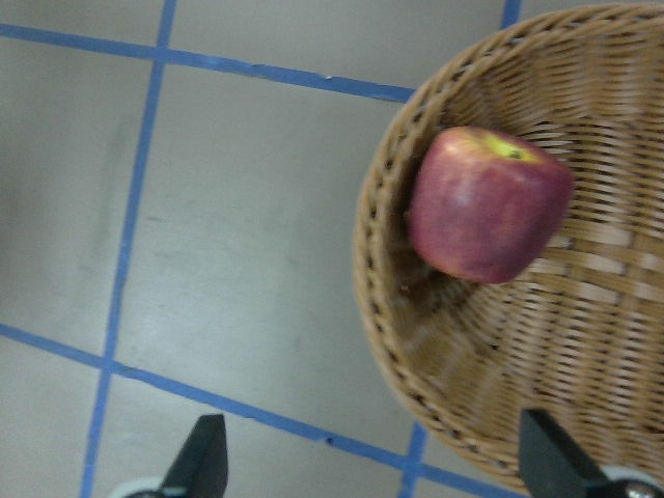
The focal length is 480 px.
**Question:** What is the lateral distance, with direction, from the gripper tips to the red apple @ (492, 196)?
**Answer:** 6 cm right.

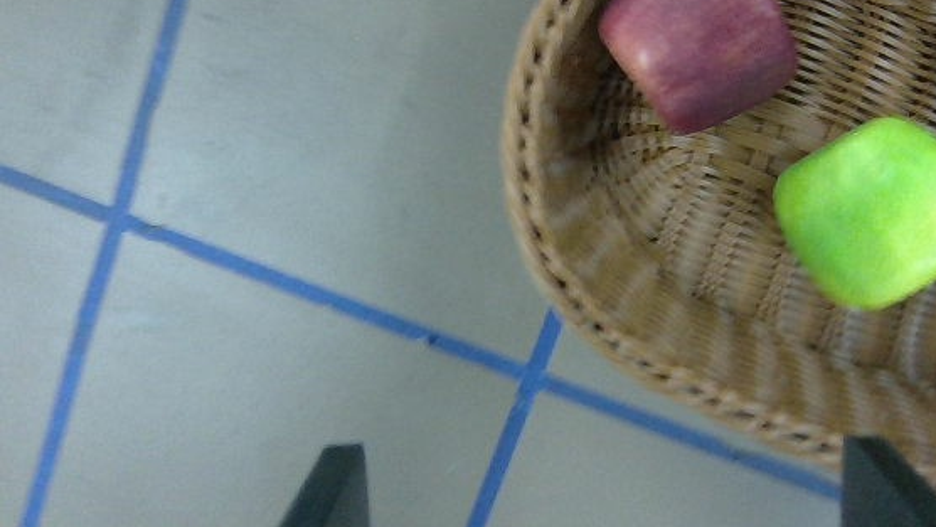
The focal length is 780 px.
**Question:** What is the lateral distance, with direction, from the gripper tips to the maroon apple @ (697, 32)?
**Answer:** 5 cm right.

